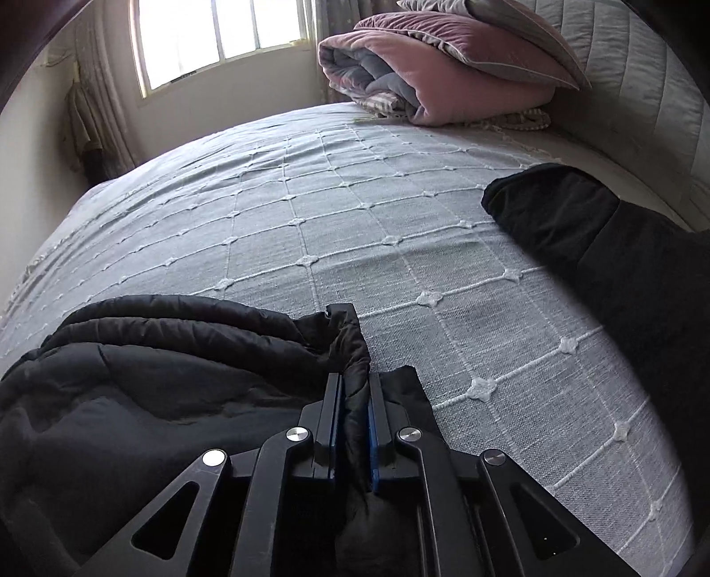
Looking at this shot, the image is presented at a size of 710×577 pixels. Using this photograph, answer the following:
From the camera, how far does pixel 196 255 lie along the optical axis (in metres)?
0.247

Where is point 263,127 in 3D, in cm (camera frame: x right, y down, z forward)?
(-30.7, -60.4, 71.0)

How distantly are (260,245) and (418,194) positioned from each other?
176mm

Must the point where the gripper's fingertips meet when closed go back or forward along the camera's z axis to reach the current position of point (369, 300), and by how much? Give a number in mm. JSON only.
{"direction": "forward", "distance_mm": 54}

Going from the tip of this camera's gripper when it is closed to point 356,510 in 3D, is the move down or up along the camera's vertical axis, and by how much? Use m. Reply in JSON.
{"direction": "down", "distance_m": 0.031}

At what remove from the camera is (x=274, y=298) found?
0.637ft

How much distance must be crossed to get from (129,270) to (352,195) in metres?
0.290

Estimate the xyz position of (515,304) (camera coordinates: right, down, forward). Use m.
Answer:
(0.108, -0.005, 0.167)

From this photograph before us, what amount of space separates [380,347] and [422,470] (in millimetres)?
100

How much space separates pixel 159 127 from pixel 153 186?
5.713 ft

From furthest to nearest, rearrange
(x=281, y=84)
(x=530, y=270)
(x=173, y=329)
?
(x=281, y=84)
(x=530, y=270)
(x=173, y=329)

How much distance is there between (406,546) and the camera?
0.066 m

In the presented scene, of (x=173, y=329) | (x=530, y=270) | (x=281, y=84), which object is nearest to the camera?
(x=173, y=329)

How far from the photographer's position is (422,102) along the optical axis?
46.3 centimetres

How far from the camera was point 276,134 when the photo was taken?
59.2cm

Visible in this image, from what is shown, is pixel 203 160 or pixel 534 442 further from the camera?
pixel 203 160

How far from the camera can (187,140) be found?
149.5 cm

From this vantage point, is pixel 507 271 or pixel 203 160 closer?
pixel 507 271

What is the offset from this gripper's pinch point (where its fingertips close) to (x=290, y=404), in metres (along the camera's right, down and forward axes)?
(-0.035, 0.010, 0.001)

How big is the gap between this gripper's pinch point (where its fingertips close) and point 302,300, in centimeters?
8.5

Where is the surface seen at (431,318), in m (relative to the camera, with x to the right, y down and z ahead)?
(0.046, 0.004, 0.168)

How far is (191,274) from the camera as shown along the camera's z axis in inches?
8.91

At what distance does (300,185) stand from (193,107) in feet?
6.760

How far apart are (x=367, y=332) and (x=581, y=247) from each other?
16.6 centimetres

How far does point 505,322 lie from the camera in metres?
0.159

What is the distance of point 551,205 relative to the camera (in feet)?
0.564

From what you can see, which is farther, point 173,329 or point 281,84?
point 281,84
